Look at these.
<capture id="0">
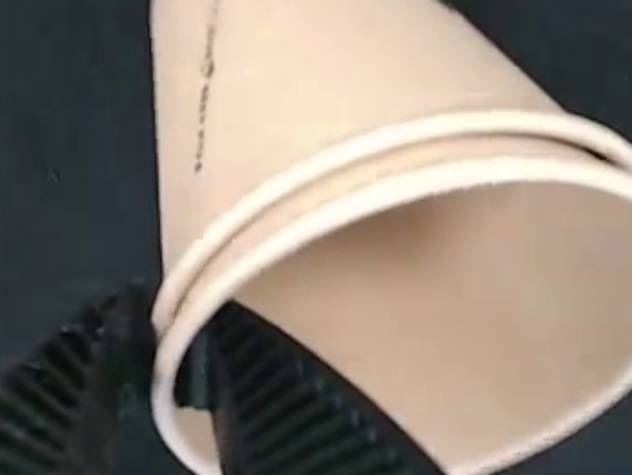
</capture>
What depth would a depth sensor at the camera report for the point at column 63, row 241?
20.8 centimeters
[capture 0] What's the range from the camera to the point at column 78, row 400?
10.3 centimeters
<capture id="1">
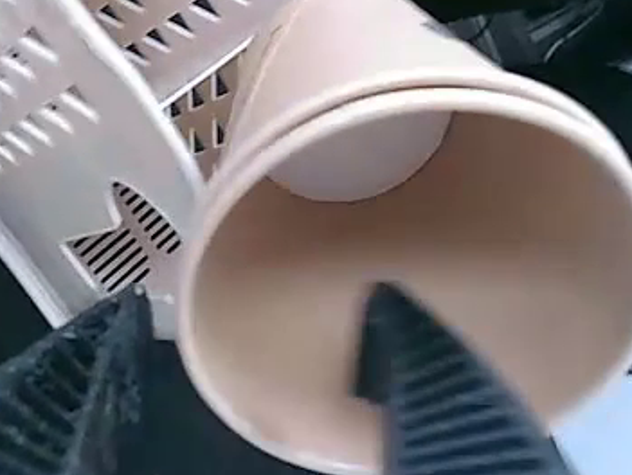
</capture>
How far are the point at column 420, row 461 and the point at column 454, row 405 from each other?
1.1 centimeters
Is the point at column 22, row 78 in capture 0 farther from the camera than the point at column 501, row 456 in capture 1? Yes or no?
Yes
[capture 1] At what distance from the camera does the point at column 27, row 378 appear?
10.5 centimeters
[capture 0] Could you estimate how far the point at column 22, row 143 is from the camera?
19.3 centimeters
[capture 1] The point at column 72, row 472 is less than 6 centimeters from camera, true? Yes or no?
No
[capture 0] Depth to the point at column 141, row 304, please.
12.5 centimeters
